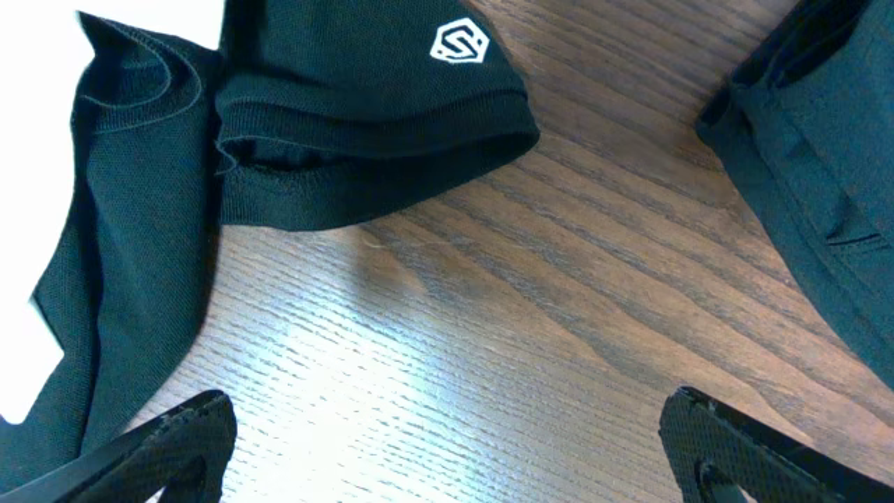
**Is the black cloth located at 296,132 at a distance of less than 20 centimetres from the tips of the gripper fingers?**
yes

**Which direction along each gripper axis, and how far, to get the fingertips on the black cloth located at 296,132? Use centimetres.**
The TCP reaches the black cloth located at 296,132 after a tool-frame translation of 4.7 centimetres left, 4.4 centimetres up and 7.3 centimetres forward.

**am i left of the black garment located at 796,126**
yes

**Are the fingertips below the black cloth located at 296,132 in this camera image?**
Yes.

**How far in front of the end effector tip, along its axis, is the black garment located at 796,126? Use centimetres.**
Roughly 7.0 centimetres ahead of the tips.

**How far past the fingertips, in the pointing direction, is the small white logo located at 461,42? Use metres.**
0.092 metres along the approach axis.

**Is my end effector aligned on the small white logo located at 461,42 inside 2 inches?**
no

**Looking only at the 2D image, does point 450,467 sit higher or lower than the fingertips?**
In the 2D image, point 450,467 appears lower than the fingertips.

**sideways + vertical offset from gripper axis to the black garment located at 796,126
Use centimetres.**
Move the gripper 10.7 centimetres right and 4.6 centimetres up.

